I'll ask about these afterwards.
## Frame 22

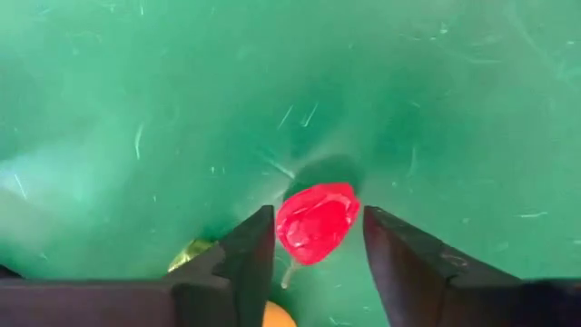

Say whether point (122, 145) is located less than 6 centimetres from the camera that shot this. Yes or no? No
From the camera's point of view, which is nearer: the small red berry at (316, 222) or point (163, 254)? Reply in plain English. The small red berry at (316, 222) and point (163, 254) differ in depth, and the closer of them is the small red berry at (316, 222).
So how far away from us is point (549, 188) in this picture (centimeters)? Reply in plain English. The z-distance from the camera to point (549, 188) is 12.0 centimetres.
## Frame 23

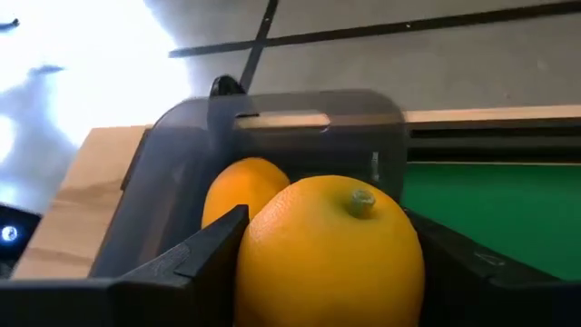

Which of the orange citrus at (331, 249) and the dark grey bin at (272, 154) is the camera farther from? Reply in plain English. When the orange citrus at (331, 249) and the dark grey bin at (272, 154) are compared by camera distance, the farther is the dark grey bin.
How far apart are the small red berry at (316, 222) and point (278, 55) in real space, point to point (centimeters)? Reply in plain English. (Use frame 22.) The real-world distance between the small red berry at (316, 222) and point (278, 55) is approximately 6.6 centimetres.
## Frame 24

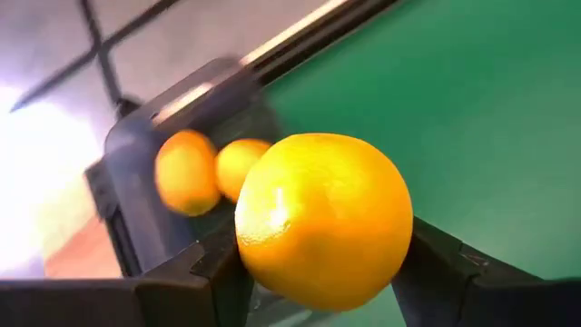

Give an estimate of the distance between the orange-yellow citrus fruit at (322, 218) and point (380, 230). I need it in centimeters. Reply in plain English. In the real scene, the orange-yellow citrus fruit at (322, 218) and point (380, 230) are separated by 1.4 centimetres, point to point.
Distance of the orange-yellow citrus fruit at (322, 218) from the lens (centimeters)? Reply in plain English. The range from the camera to the orange-yellow citrus fruit at (322, 218) is 6.7 centimetres.
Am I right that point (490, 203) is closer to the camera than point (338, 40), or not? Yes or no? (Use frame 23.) Yes
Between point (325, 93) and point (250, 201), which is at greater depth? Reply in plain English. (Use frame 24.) As for point (325, 93) and point (250, 201), the farther away is point (325, 93).
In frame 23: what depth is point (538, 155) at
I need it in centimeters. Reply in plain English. The z-distance from the camera to point (538, 155) is 17.5 centimetres.
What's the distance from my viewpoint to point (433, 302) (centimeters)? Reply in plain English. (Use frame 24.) By my estimate, point (433, 302) is 7.1 centimetres from the camera.
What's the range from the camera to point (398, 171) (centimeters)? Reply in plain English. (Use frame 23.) The depth of point (398, 171) is 19.2 centimetres.
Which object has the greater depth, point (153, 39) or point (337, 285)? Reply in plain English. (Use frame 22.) Given point (153, 39) and point (337, 285), the farther one from the lens is point (337, 285).
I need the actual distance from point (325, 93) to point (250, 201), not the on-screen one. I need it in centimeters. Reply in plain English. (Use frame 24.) distance from point (325, 93) to point (250, 201) is roughly 22.1 centimetres
